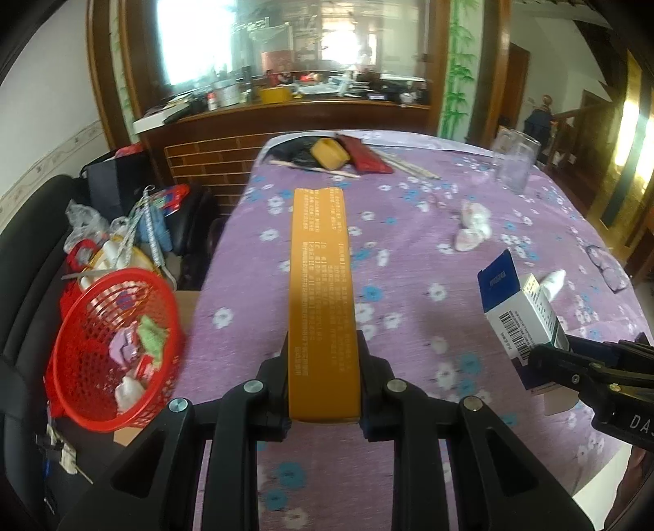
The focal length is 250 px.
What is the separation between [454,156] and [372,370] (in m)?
0.711

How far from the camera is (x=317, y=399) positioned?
0.242ft

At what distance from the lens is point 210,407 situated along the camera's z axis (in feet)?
0.231

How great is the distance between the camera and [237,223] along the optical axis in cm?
35.9

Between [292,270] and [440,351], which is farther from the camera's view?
[440,351]

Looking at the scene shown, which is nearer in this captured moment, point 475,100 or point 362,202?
point 362,202

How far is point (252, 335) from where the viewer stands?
0.240 metres

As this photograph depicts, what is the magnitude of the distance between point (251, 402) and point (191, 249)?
2.966ft

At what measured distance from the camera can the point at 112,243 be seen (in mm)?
637

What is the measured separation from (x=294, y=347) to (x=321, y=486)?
0.522ft

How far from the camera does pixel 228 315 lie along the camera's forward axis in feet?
0.834

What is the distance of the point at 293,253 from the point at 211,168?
1016mm

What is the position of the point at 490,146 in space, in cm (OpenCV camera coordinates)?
(66.9, -51.6, 76.1)

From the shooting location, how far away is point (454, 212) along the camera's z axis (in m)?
0.385

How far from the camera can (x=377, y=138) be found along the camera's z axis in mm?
609

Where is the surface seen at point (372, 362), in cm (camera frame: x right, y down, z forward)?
(1.8, 3.4, 9.2)

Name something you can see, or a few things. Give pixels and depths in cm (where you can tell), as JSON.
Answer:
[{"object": "purple flowered tablecloth", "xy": [409, 253], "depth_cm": 31.9}, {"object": "red mesh basket", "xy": [115, 351]}, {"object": "long orange box", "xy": [323, 294], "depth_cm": 9.1}]
